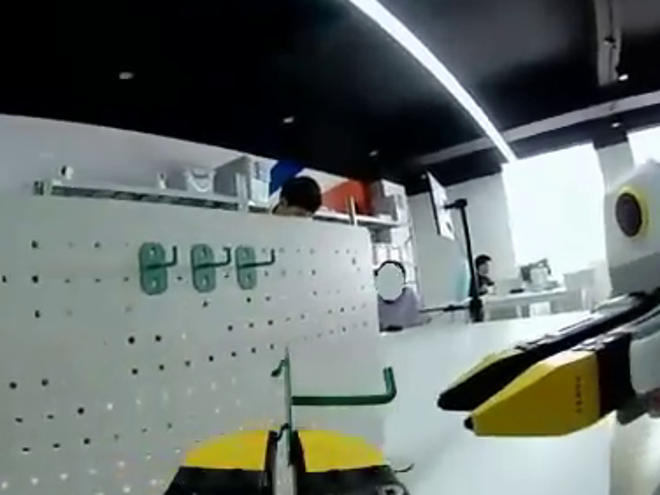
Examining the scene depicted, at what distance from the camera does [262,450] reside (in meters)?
0.09

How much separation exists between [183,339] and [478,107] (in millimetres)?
3831

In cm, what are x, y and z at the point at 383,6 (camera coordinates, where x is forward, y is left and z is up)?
(187.1, -36.8, 143.0)

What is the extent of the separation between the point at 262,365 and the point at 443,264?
4.95 meters

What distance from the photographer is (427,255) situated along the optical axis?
5.17 m

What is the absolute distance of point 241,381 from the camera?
33.7cm

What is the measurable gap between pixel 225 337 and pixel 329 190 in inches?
176.22

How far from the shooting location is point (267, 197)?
129.85 inches

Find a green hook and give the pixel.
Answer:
(330,401)

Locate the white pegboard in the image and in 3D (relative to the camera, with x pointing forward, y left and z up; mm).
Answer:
[41,406], at (188, 202, -115)

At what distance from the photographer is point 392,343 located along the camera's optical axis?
1709 mm

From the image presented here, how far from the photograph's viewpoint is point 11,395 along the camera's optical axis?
0.17 metres

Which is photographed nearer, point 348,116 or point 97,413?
point 97,413

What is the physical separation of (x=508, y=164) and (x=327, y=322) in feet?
19.20

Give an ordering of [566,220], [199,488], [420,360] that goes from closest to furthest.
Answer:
[199,488]
[420,360]
[566,220]

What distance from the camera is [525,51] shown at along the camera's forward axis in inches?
113.44

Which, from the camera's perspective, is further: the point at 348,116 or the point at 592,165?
the point at 592,165

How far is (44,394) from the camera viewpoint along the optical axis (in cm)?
19.2

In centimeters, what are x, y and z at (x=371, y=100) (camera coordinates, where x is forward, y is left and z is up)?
(349.6, -44.0, 145.0)
